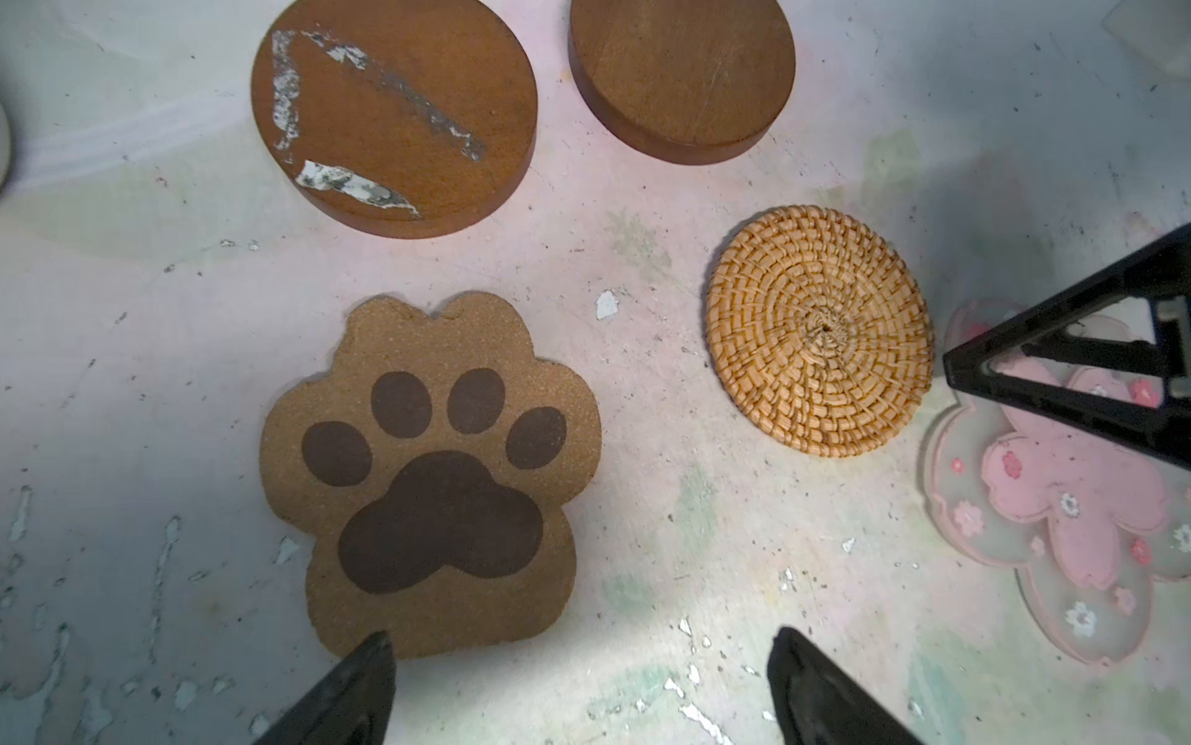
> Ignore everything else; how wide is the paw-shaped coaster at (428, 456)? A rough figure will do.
11 cm
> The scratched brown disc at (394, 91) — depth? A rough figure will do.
17 cm
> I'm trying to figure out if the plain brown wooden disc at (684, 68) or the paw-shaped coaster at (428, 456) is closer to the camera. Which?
The paw-shaped coaster
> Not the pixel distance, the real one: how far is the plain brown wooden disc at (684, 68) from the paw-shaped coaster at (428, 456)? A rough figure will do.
19 cm
